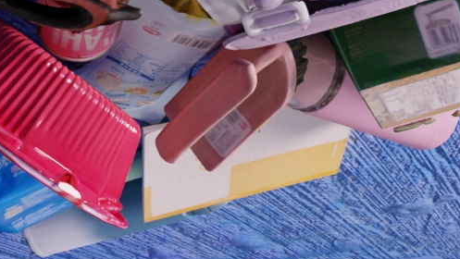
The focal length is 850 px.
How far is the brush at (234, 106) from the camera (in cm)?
60.3
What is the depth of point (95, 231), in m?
0.85
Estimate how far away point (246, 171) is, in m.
0.78
